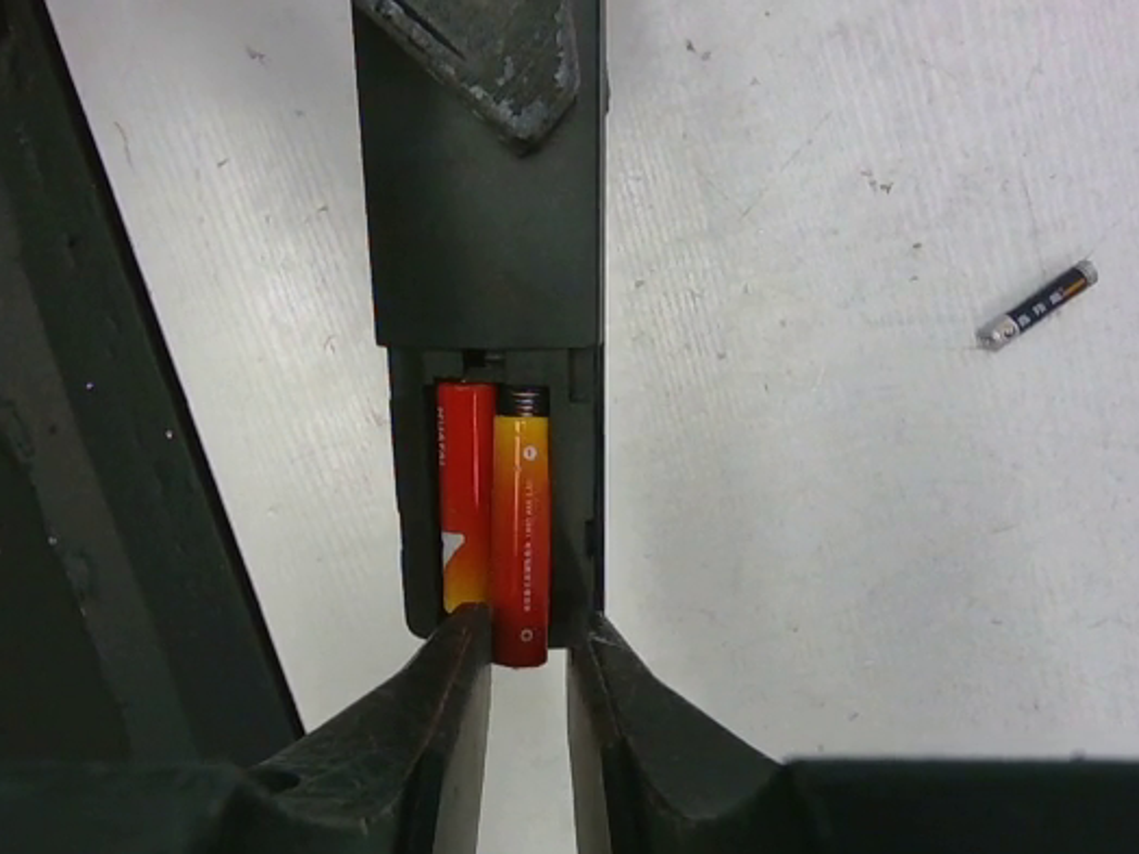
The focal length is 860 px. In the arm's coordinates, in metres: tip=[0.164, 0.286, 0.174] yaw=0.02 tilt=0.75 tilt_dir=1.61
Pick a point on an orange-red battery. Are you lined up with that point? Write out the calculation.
Orange-red battery: at (520, 574)
Where the gripper would land if lowered vertically: (526, 626)
Gap right in the image ≈ -0.002 m
Gap up in the image ≈ 0.010 m
Image right, in the arm's axes = (cos(yaw), sin(yaw)) = (cos(0.02), sin(0.02)) = (1.000, 0.020)
Image up, in the arm's axes = (-sin(yaw), cos(yaw)) = (-0.020, 1.000)
Move = gap right * image right + gap up * image up = -0.002 * (1.000, 0.020) + 0.010 * (-0.020, 1.000) = (-0.002, 0.010) m
Target = tip + move = (0.164, 0.286) + (-0.002, 0.010) = (0.162, 0.296) m
Length of the move = sqrt((-0.002)^2 + 0.010^2) = 0.010 m
Lined up (within 0.02 m)? 0.010 < 0.02, so yes
